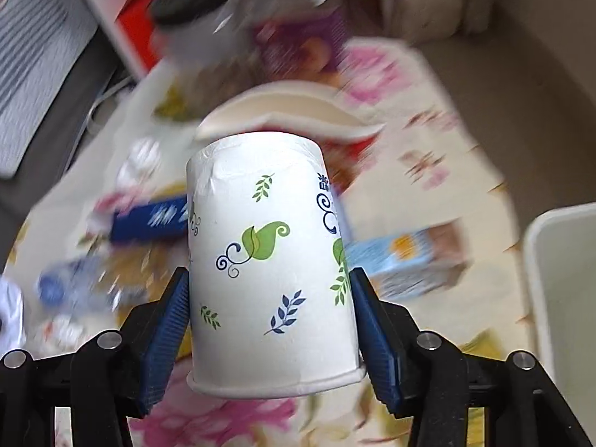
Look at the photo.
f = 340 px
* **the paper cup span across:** 51 millimetres
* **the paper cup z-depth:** 95 millimetres
